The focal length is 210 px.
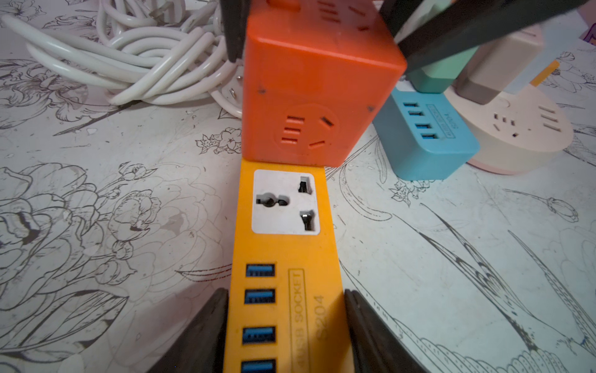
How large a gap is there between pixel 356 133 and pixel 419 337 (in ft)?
0.344

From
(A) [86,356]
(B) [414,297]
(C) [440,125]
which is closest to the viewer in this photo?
(A) [86,356]

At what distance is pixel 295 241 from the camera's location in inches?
3.51

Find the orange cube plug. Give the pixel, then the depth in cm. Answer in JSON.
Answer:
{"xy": [316, 90], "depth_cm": 7.7}

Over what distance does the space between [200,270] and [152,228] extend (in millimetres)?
38

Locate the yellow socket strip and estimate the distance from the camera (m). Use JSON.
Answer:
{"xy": [283, 252], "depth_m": 0.086}

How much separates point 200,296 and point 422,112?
0.602 feet

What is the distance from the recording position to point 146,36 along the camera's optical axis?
0.563 ft

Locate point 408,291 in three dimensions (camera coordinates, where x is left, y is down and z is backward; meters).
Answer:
(-0.070, 0.059, -0.120)

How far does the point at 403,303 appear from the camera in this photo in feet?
0.383

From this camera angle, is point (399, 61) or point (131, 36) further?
point (131, 36)

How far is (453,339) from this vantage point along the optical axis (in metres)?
0.110

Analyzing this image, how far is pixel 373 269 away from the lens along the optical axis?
0.124 m

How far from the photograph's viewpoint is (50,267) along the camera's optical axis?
4.25 inches

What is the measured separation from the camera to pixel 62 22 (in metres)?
0.218

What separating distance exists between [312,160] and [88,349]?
0.130 m

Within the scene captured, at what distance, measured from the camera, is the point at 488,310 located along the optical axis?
12.0 cm

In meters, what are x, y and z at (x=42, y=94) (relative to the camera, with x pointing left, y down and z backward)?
(0.196, -0.066, -0.166)

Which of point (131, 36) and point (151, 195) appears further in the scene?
point (131, 36)
